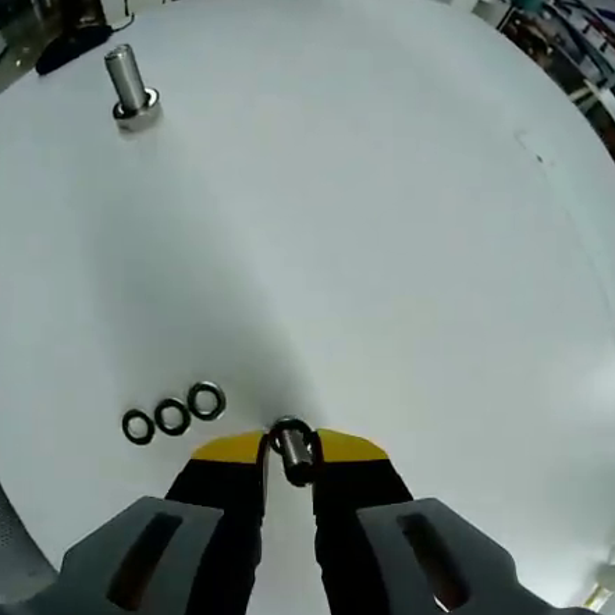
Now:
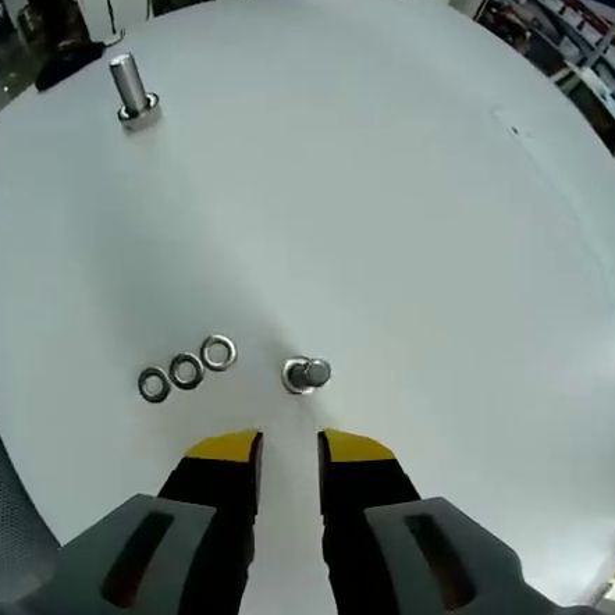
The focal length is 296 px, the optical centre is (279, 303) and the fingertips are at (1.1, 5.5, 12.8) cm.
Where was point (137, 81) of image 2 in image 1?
[135, 76]
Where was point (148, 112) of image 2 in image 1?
[146, 110]
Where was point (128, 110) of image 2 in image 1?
[125, 108]
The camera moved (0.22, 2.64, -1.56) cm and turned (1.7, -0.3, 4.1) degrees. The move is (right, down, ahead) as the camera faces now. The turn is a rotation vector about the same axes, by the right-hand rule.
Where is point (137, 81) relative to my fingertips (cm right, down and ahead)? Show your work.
In image 1: (135, 76)
Lens distortion: too large to triangulate
Depth ≈ 15.2 cm
Right of the camera ≈ -10.5 cm
Down from the camera ≈ -16.4 cm
Offset = (right, down, depth) - fingertips = (-10.5, -16.4, 15.2) - (1.1, 5.5, 12.8) = (-11.6, -21.9, 2.4) cm
Between the fingers? no
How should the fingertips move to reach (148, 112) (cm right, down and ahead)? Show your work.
In image 1: (146, 110)
Lens distortion: too large to triangulate
Depth ≈ 17.8 cm
Right of the camera ≈ -10.2 cm
Down from the camera ≈ -14.9 cm
Offset = (right, down, depth) - fingertips = (-10.2, -14.9, 17.8) - (1.1, 5.5, 12.8) = (-11.3, -20.4, 5.0) cm
Between the fingers? no
